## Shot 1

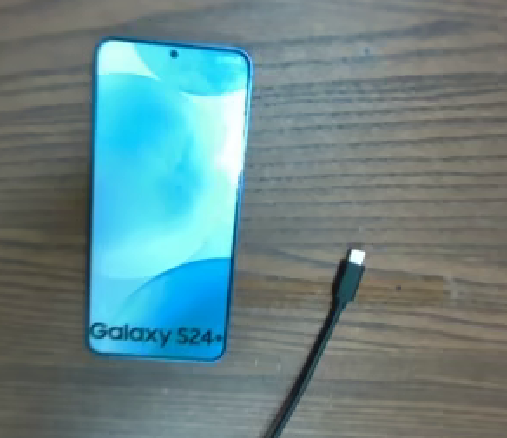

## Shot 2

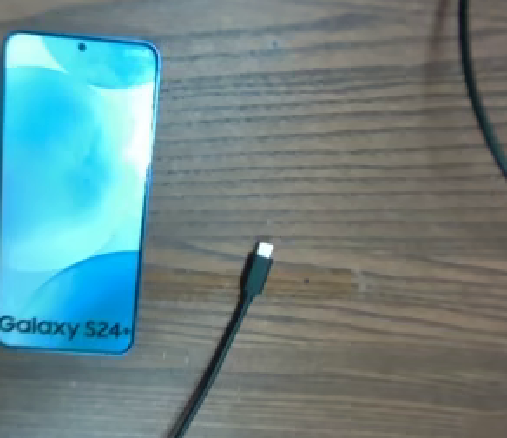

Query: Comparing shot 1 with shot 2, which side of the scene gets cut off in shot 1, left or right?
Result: right
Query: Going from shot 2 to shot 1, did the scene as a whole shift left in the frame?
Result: no
